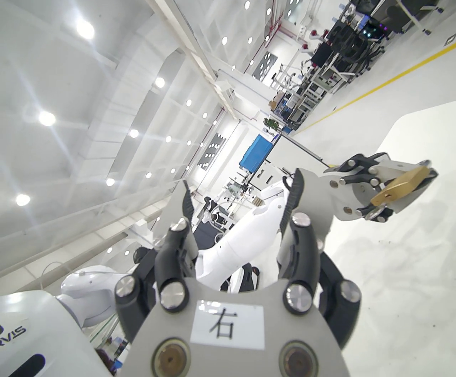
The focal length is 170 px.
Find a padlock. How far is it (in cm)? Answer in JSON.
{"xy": [402, 185], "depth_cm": 14.0}
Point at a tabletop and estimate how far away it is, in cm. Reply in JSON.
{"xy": [409, 285], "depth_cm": 23.9}
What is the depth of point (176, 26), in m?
2.70
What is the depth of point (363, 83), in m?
2.90
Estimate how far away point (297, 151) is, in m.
1.87
